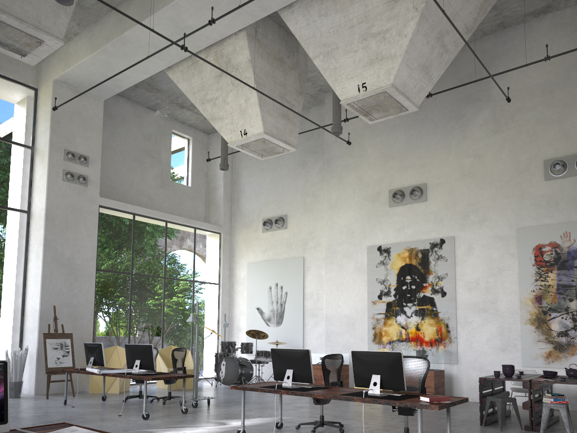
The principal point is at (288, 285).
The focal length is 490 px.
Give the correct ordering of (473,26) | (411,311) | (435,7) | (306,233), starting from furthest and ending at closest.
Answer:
(306,233)
(411,311)
(473,26)
(435,7)

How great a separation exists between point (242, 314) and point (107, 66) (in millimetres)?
8279

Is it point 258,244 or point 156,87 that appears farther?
point 258,244

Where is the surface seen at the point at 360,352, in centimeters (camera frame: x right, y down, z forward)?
(92, 85, 632)

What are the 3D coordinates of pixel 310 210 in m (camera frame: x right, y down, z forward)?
(0.68, -2.28, 15.13)

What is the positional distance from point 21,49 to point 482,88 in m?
9.66

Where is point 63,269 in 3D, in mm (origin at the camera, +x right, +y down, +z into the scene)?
(-5627, -405, 12402)

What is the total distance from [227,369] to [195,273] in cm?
2423

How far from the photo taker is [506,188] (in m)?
11.2

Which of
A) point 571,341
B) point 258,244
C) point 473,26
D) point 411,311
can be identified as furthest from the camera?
point 258,244

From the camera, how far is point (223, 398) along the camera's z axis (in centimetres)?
1146

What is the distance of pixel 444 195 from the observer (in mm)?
12045

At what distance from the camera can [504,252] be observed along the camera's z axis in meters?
11.1

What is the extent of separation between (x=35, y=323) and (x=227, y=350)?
4952 millimetres

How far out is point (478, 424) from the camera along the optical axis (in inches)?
325

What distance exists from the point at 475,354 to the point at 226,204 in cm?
964

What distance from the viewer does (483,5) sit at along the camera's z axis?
924 centimetres

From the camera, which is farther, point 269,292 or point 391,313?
point 269,292

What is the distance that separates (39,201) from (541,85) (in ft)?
39.6

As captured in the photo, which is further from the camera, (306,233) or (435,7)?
(306,233)

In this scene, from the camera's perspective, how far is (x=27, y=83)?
12.7 meters

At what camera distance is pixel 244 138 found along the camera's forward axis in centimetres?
1102

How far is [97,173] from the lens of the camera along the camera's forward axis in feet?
43.5
